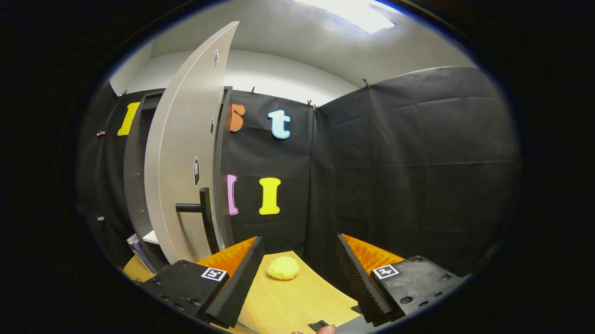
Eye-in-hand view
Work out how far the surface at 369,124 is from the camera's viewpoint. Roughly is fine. Approximately 30 in
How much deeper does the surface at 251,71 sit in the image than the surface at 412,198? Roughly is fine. Approximately 20 in
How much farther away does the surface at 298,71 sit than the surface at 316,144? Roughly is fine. Approximately 8 in
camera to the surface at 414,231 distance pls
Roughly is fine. Approximately 20 in
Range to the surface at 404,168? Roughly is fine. Approximately 24 in
